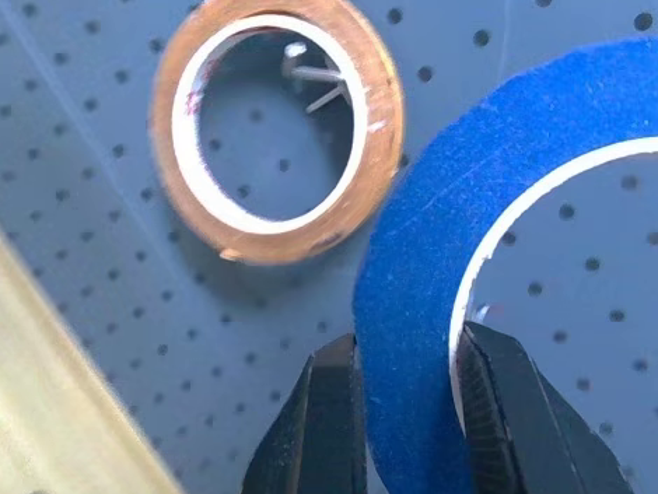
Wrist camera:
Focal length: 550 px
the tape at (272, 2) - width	11 centimetres
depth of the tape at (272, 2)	19 centimetres
